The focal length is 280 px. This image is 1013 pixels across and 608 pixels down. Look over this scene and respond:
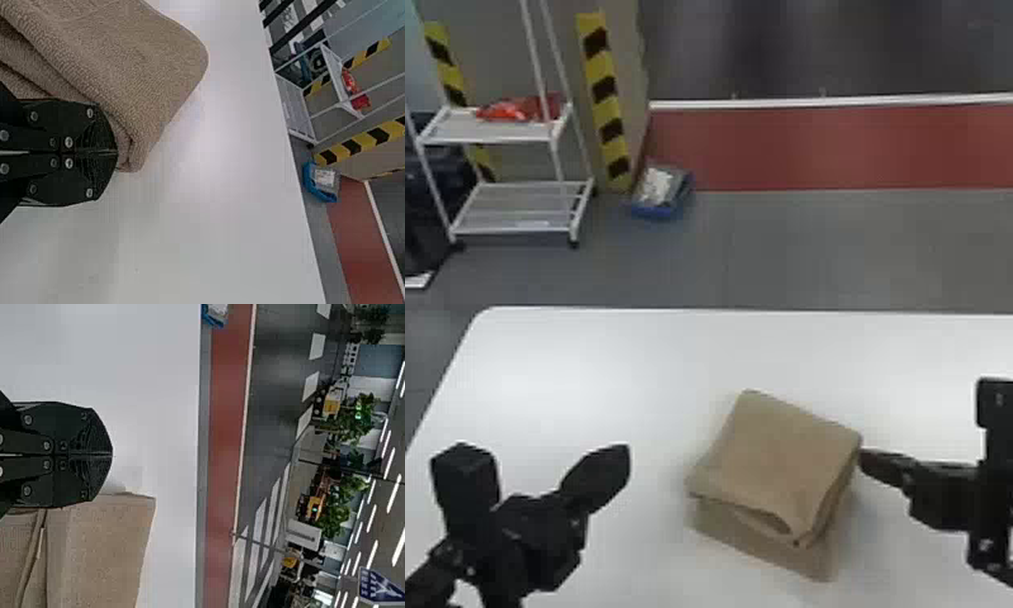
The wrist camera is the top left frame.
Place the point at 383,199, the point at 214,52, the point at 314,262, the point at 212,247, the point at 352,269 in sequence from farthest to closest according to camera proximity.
the point at 383,199
the point at 352,269
the point at 214,52
the point at 314,262
the point at 212,247

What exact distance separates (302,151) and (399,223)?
1611 millimetres

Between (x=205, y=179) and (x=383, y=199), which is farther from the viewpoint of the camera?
(x=383, y=199)

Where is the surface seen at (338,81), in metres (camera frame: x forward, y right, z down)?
(1.826, 0.921, -0.475)

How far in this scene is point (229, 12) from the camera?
50.9 cm

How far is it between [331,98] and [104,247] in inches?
90.64

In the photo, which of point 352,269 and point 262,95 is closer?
point 262,95

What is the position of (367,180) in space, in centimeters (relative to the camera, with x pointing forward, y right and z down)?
(273.0, 167.6, 28.9)

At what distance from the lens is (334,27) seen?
2.315 meters

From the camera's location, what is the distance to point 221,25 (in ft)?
1.548

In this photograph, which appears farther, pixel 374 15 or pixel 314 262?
pixel 374 15

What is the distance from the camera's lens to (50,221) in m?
0.204

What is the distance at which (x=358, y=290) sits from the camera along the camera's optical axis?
6.040ft

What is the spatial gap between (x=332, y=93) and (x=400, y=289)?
1.714 m

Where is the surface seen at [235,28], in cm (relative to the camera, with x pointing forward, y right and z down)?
(49.6, 6.1, -22.4)

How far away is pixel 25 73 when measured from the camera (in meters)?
0.215

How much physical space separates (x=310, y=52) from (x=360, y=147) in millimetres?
1046

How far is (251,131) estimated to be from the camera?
39.7cm

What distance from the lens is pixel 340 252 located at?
1.893 metres

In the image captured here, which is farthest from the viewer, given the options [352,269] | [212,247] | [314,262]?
[352,269]

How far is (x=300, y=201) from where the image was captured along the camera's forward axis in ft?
1.289

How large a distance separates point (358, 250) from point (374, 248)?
29.9cm

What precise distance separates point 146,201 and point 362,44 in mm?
2359
